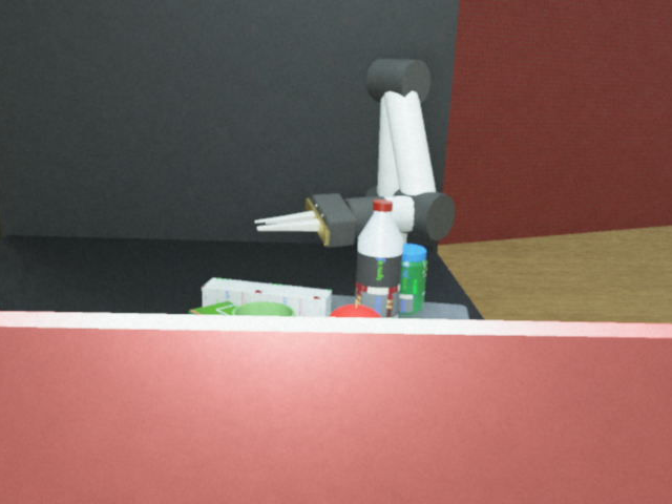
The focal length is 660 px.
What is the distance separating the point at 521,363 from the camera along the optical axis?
0.362 metres

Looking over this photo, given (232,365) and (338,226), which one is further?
(338,226)

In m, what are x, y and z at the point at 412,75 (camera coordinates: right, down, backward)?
(0.135, -0.314, -1.179)

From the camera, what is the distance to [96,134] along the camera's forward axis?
135.7 cm

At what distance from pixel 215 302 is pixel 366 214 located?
283mm

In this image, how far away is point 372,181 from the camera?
1.413 meters

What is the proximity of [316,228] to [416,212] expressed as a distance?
0.173m

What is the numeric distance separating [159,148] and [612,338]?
116.4 cm

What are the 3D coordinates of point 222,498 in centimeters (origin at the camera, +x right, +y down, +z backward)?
(-6.4, 13.9, -37.6)

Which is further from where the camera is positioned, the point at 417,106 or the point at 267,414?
the point at 417,106

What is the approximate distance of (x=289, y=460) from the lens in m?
0.371

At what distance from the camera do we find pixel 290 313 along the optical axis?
30.46 inches

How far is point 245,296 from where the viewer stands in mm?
1010

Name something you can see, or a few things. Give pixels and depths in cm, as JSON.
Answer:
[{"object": "box", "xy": [266, 292], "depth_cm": 100.6}, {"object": "bottle", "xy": [380, 263], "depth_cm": 96.6}, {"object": "jar", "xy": [413, 279], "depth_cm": 103.4}]

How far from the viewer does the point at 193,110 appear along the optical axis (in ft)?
4.442

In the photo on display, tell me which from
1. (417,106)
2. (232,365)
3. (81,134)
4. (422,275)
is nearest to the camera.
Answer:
(232,365)

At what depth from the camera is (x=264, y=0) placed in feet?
4.273

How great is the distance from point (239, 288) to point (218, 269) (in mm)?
232
